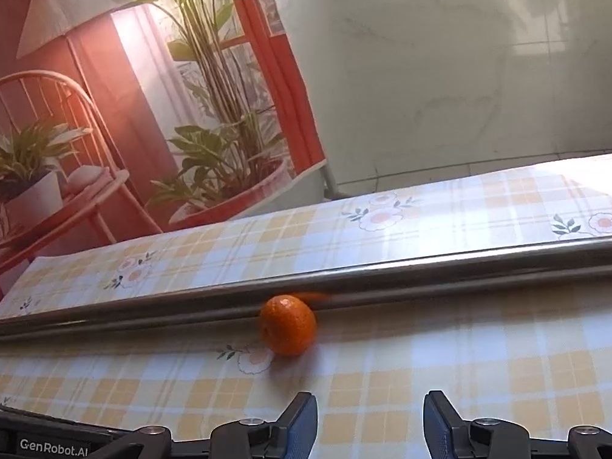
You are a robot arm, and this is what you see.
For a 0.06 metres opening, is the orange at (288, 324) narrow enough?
Yes.
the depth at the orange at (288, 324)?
28.2 centimetres.
